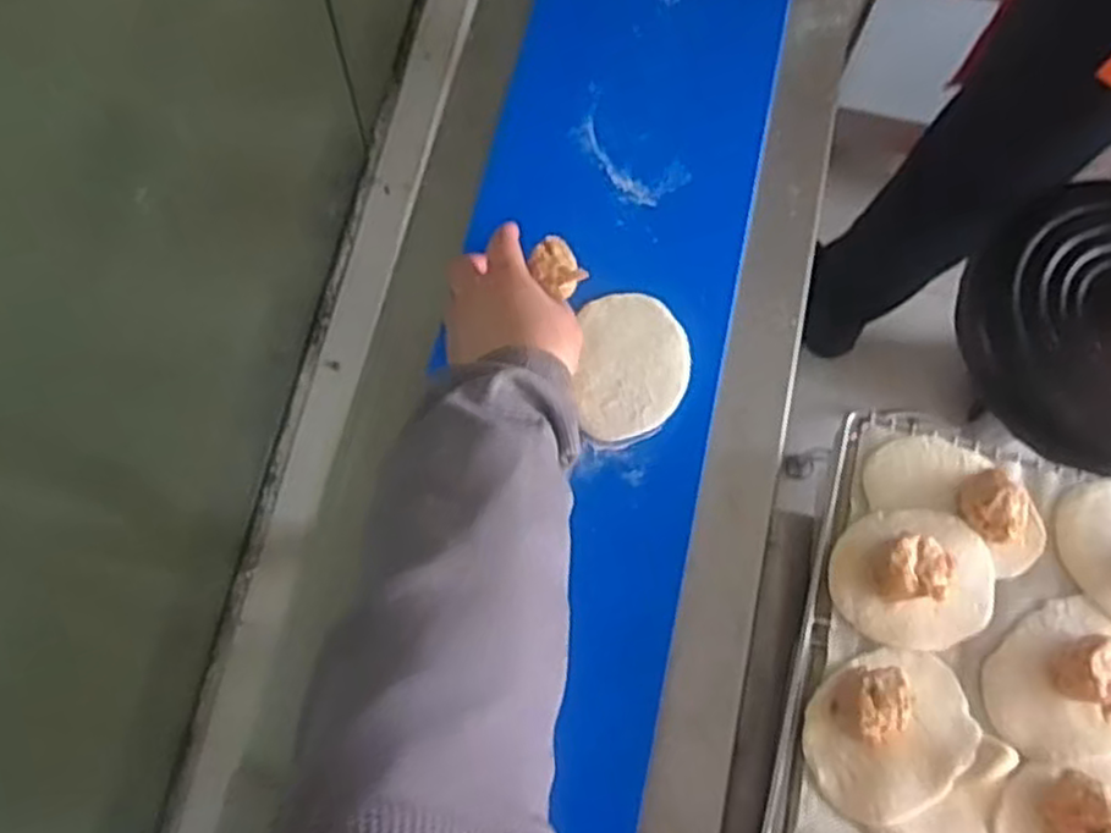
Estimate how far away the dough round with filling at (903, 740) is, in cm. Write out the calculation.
Opposite edges: (802, 738), (983, 738)
Physical size: about 10.5 cm
Size in pixels = 983 - 802 = 181 px
Focal length: about 870 px
Depth = focal length * physical size / size in pixels = 870 * 10.5 / 181 = 50.5 cm
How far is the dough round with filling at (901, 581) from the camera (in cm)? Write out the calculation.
Opposite edges: (827, 578), (996, 578)
Physical size: about 10.3 cm
Size in pixels = 996 - 827 = 169 px
Depth = focal length * physical size / size in pixels = 870 * 10.3 / 169 = 53.0 cm
